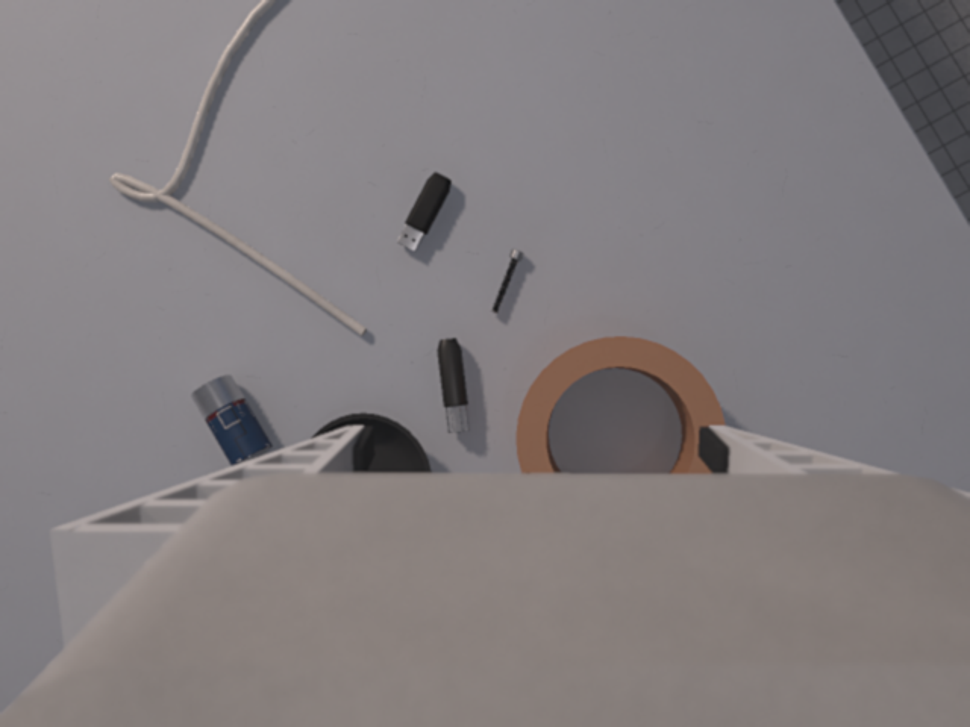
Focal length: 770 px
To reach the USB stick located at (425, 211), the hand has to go left.
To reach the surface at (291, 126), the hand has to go left.
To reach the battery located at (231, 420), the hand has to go left.
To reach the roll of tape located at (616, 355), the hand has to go right.
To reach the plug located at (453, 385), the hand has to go left.
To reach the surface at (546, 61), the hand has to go right.
